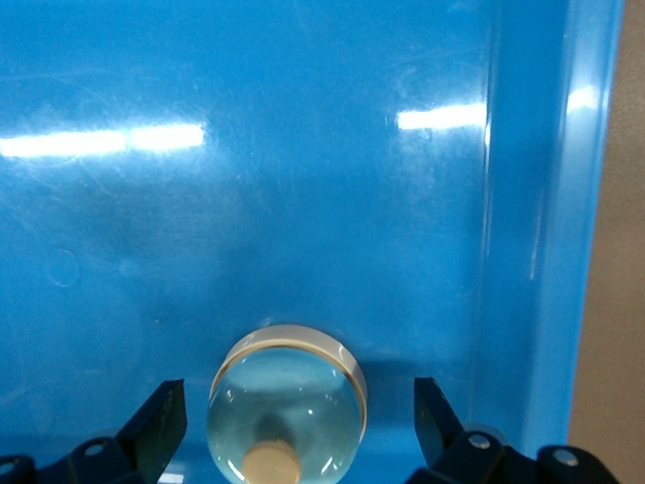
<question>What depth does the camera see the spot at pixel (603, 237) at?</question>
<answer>I'd estimate 14.6 cm.</answer>
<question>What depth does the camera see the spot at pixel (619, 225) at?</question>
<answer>I'd estimate 14.4 cm.</answer>
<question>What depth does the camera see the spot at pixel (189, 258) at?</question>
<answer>I'd estimate 15.7 cm.</answer>
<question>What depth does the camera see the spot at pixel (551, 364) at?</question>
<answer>I'd estimate 12.5 cm.</answer>
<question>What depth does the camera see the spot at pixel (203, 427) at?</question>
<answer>I'd estimate 17.4 cm.</answer>
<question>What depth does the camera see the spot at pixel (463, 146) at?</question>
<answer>I'd estimate 14.0 cm.</answer>
